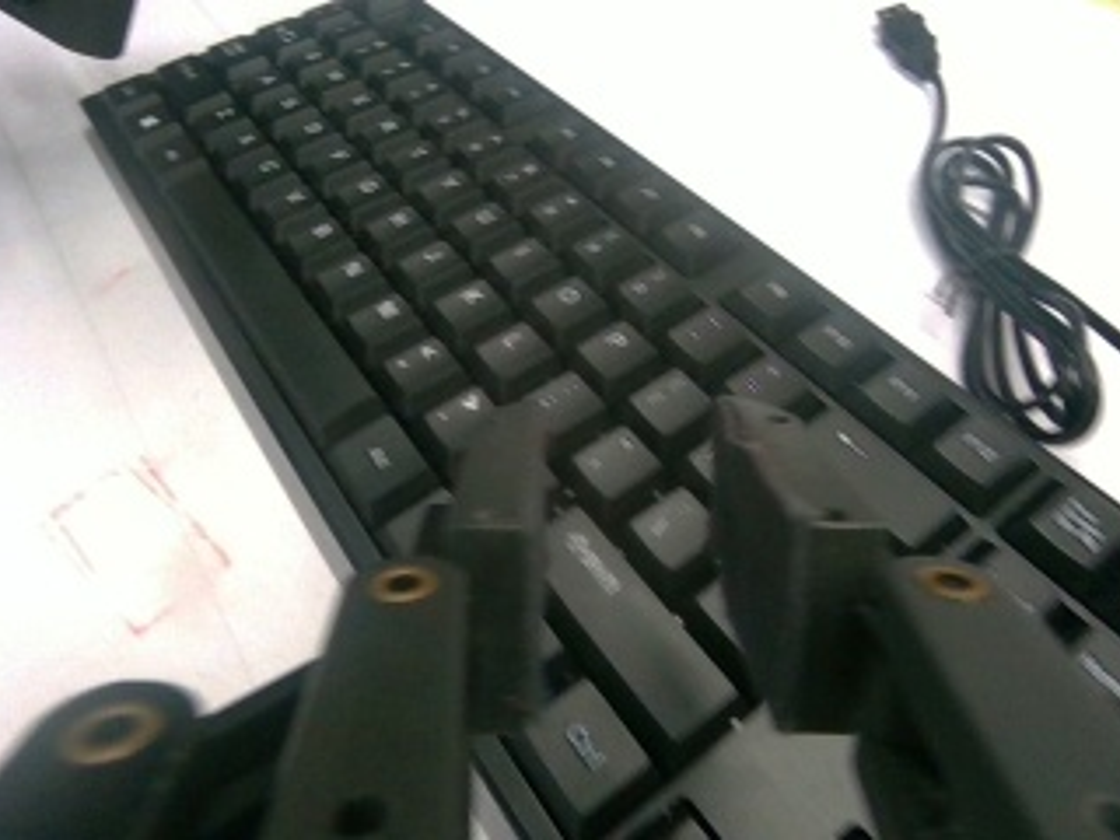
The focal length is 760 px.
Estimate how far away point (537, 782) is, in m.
0.12
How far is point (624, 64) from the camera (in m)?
0.29
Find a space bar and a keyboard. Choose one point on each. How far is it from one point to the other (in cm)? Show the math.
Space bar: at (330, 393), depth ≈ 17.2 cm
Keyboard: at (446, 264), depth ≈ 19.4 cm
Gap in the image plane ≈ 4.1 cm
Depth gap = 19.4 − 17.2 = 2.2 cm
Distance = √(gap in the image plane² + depth gap²) = √(4.1² + 2.2²) = 4.7 cm
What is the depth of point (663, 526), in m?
0.15
